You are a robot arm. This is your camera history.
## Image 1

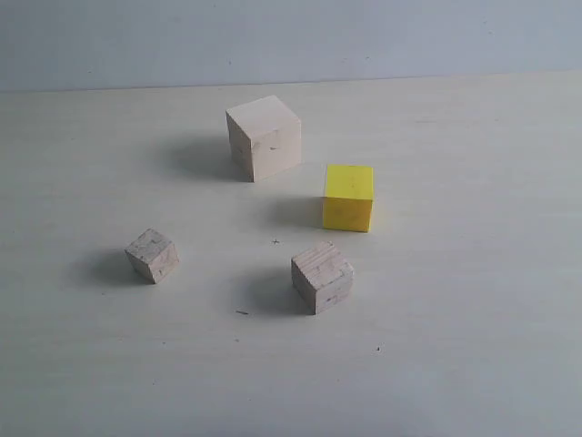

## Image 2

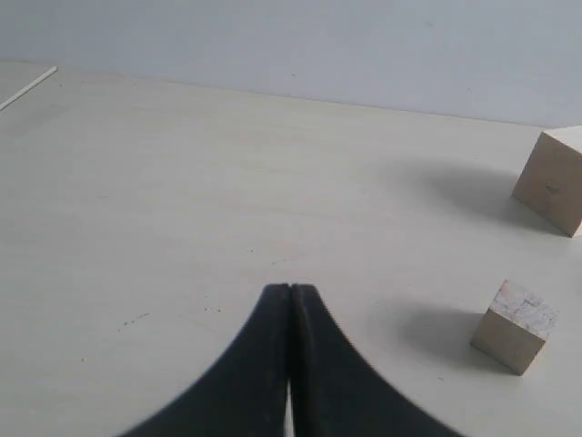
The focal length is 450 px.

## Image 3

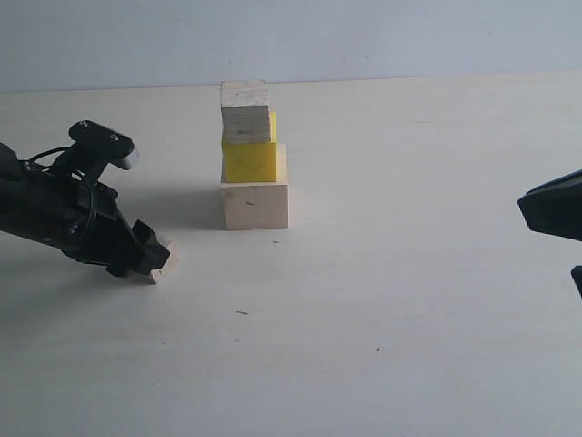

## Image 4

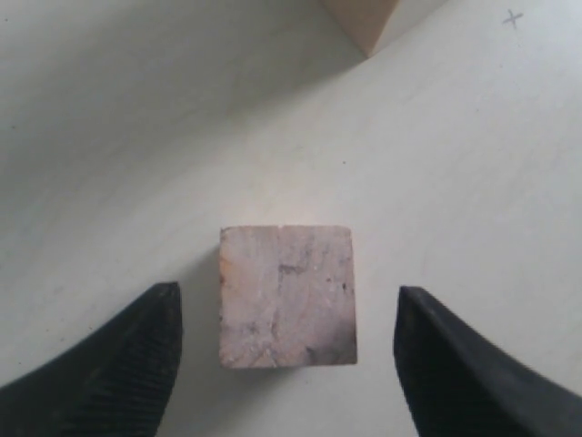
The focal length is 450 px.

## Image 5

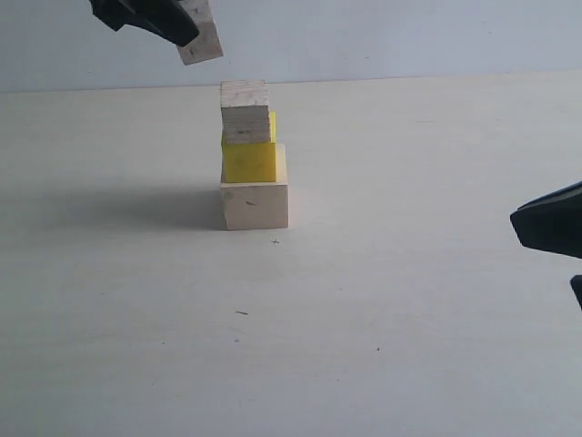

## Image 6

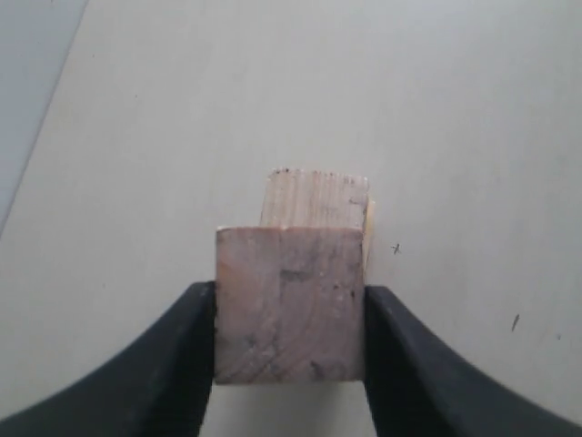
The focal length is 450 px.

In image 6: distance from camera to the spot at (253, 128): 433 mm
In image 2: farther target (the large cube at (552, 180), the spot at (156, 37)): The spot at (156, 37)
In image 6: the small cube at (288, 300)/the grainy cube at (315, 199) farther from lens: The grainy cube
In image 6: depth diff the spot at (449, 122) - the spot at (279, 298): 299 mm
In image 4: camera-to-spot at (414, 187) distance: 175 mm
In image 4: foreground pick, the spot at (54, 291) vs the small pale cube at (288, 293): The small pale cube at (288, 293)
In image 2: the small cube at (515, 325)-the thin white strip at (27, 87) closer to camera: The small cube
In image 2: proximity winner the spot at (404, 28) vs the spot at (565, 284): The spot at (565, 284)
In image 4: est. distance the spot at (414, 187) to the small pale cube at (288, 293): 76 mm
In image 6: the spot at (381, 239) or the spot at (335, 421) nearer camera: The spot at (335, 421)
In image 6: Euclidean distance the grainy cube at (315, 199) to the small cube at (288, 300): 71 mm
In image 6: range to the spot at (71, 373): 401 mm
